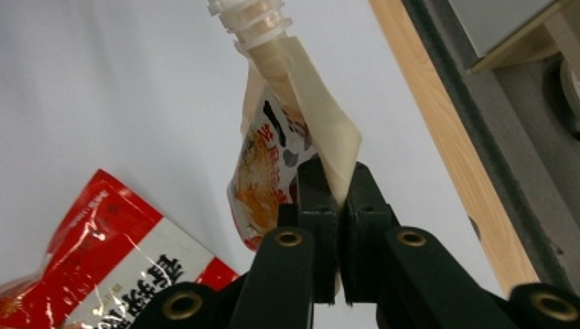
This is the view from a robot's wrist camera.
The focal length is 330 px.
> Roughly how far is the red sachet at 93,279 from the spouted pouch at 283,157 in the actual scene?
a. 102mm b. 220mm c. 47mm
b.
> Compute the depth of the spouted pouch at 283,157 in camera coordinates.
a. 58mm b. 124mm
b.
> How much distance separates the camera from the red sachet at 93,279?
a. 523mm b. 258mm
b.
> Estimate the distance that separates the point at 124,37 and the point at 509,232.
a. 2032mm b. 1041mm c. 534mm d. 273mm
c.
> What's the front-to-back distance from the point at 124,37 to the point at 509,232, relative to the camera?
a. 86mm b. 188mm c. 410mm d. 895mm
a.
> does the point at 495,245 exceed 290mm in distance from the camera
a. No b. Yes
b.
